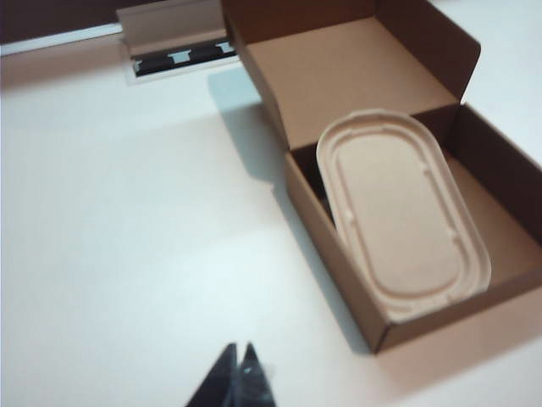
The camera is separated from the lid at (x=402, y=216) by 0.350 metres.
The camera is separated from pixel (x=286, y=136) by 0.368 metres.
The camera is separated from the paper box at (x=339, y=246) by 0.299 metres.
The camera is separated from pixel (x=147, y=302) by 0.338 metres.
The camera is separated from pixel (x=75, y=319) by 0.329 metres.
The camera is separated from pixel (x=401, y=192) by 0.362 metres.
